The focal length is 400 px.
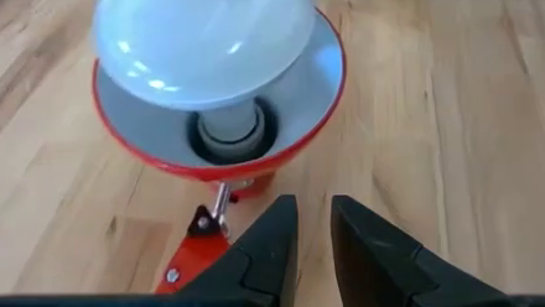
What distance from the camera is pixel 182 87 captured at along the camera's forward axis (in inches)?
5.82

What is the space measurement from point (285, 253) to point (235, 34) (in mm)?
104

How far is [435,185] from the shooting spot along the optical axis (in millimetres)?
298

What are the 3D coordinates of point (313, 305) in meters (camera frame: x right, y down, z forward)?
(0.026, 0.094, 0.252)

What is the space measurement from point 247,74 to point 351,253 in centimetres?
8.2

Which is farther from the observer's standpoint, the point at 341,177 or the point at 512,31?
the point at 512,31

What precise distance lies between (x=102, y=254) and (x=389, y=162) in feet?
0.726

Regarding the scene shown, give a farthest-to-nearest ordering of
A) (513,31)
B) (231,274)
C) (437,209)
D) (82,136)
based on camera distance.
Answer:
(513,31)
(82,136)
(437,209)
(231,274)

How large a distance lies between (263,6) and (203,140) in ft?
0.254

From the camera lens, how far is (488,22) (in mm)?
410

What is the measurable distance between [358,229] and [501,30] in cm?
41.2

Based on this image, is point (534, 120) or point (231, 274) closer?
point (231, 274)

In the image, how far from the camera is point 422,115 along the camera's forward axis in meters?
0.340

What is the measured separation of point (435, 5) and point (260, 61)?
36.7cm

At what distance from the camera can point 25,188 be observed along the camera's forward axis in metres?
0.320

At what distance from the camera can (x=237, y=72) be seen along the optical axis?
0.146 metres

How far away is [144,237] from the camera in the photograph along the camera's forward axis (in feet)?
0.946

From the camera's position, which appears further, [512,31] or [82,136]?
[512,31]

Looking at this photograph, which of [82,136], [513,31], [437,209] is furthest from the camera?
[513,31]

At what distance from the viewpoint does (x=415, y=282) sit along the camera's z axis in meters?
0.061

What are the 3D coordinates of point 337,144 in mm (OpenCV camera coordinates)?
(53, -8, 327)

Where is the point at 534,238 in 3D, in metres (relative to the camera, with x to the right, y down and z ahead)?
(0.177, 0.057, 0.267)

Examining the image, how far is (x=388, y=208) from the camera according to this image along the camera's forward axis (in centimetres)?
28.9
